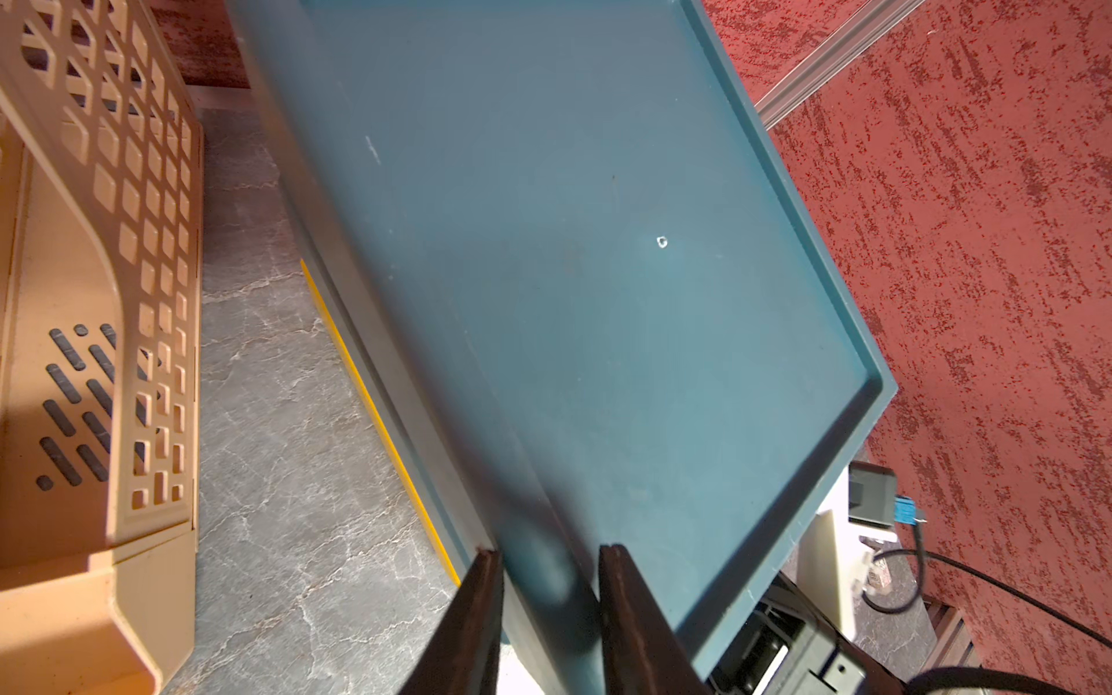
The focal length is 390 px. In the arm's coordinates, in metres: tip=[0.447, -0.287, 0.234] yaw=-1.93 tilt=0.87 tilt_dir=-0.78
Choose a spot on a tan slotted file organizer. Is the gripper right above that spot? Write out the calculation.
Tan slotted file organizer: pixel (98, 121)
Going straight down, the gripper lands at: (551, 565)
Offset right in the image: about -0.159 m
Offset up in the image: about 0.152 m
Image right, in the arm's axes = (cos(yaw), sin(yaw)) = (cos(-1.93), sin(-1.93)) = (-0.352, -0.936)
Image up, in the arm's axes = (-sin(yaw), cos(yaw)) = (0.936, -0.352)
Move = offset right * image right + offset up * image up = -0.159 * (-0.352, -0.936) + 0.152 * (0.936, -0.352) = (0.198, 0.095) m
New position = tip + move = (0.447, -0.287) + (0.198, 0.095) = (0.645, -0.192) m
Length of the move = sqrt(0.198^2 + 0.095^2) = 0.220 m
Lined up (within 0.02 m)? 0.220 >= 0.02, so no
